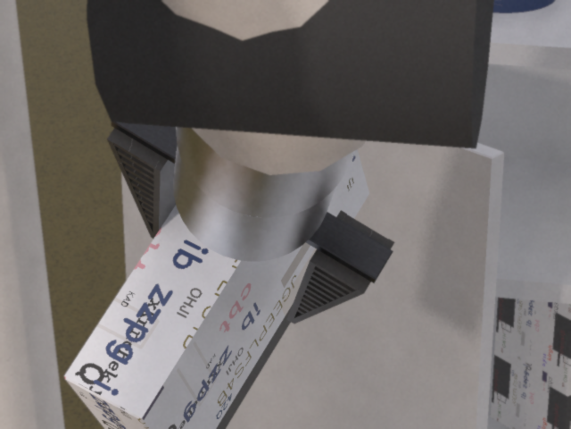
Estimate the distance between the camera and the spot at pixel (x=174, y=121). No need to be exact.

46 cm

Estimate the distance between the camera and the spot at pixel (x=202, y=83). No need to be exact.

44 cm

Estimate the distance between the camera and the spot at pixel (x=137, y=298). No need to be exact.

72 cm

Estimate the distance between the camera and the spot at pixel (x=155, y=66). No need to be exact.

44 cm

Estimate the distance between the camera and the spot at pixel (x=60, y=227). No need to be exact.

341 cm

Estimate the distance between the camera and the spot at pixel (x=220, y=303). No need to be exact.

72 cm

